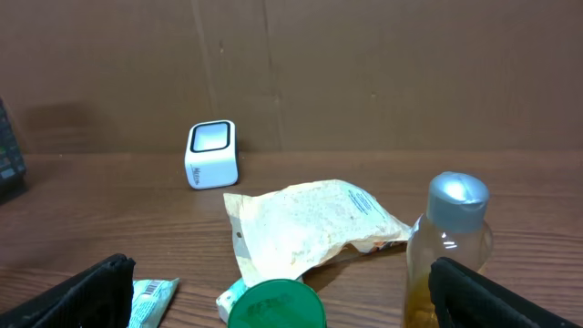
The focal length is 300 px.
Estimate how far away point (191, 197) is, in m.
0.510
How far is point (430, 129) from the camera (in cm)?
56.7
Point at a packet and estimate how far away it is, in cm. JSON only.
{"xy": [298, 223], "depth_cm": 34.0}
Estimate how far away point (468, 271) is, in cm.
8.1
